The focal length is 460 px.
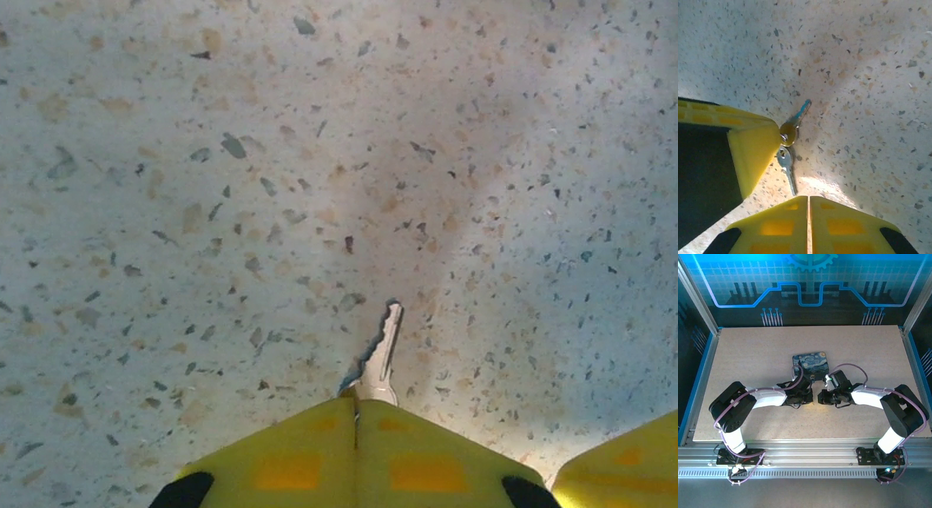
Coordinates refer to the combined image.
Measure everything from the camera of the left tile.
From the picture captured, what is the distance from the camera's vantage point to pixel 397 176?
9.7 cm

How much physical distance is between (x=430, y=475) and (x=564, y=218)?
82 millimetres

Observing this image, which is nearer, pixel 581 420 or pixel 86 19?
pixel 86 19

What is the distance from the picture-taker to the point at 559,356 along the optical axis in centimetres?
12.4

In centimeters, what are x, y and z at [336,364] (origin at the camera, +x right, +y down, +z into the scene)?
(0.0, 2.3, 9.6)

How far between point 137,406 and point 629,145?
0.14 metres

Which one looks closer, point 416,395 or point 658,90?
point 416,395

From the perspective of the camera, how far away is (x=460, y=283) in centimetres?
10.7

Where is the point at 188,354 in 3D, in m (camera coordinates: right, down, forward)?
(-0.027, 0.018, 0.084)

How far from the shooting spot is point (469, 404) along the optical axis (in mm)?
112

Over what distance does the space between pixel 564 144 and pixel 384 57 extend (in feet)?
0.18

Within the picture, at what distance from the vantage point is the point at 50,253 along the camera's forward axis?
0.242ft

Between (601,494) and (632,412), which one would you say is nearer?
(601,494)

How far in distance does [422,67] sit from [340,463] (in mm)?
78

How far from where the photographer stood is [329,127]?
0.295 feet

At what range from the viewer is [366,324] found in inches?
3.86

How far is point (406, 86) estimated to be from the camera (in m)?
0.10
